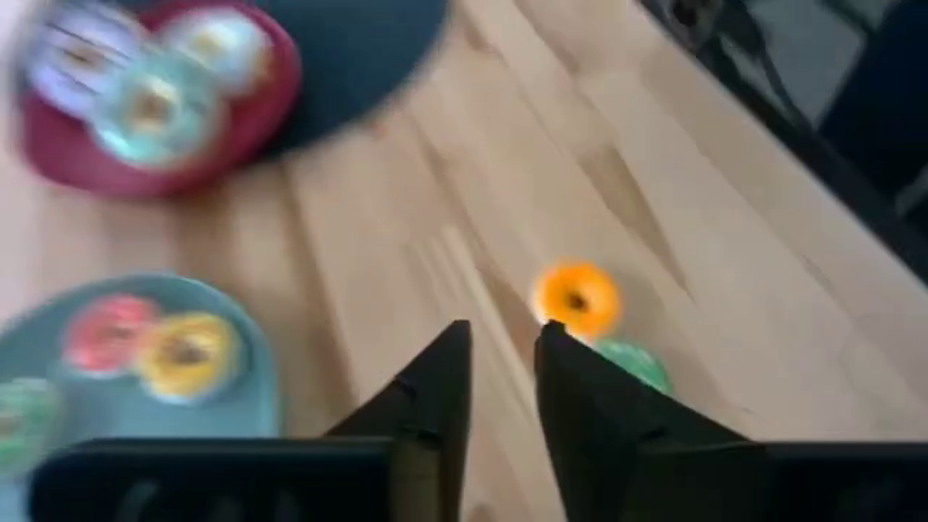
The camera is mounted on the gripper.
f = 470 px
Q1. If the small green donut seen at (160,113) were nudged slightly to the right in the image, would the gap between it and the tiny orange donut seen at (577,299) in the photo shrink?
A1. yes

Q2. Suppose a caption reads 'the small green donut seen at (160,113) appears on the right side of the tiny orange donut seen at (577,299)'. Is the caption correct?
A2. no

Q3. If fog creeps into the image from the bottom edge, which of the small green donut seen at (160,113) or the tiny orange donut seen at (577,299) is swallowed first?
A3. the tiny orange donut

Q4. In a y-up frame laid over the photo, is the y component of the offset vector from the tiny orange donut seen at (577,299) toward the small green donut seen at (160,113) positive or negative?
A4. positive

